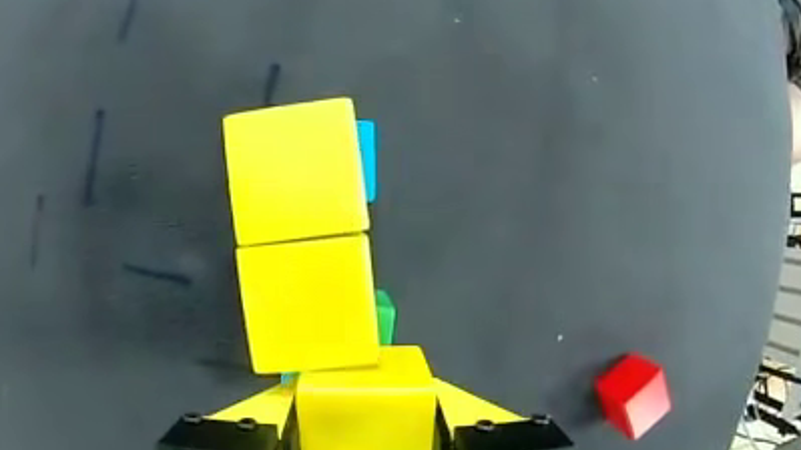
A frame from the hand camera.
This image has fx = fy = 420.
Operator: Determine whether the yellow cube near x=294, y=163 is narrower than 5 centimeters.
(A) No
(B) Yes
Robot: B
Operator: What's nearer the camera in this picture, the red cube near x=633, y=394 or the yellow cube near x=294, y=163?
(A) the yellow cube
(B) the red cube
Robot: A
